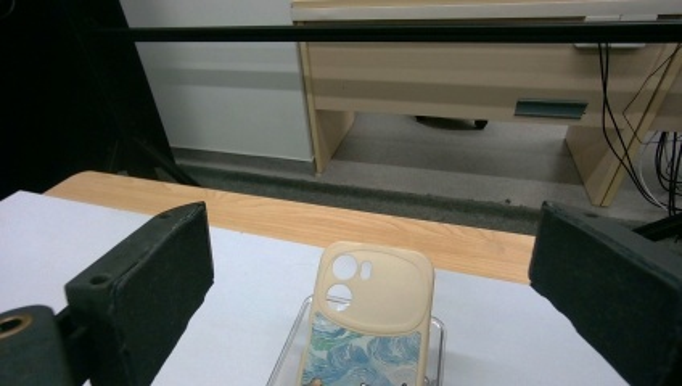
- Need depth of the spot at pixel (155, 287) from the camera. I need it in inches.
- 2.5 in
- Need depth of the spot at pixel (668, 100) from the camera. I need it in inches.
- 42.7 in
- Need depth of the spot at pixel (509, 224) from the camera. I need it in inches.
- 52.1 in
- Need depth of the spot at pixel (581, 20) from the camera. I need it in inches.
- 39.8 in
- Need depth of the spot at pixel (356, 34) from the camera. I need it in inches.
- 37.7 in
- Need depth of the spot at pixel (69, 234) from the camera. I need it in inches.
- 17.8 in
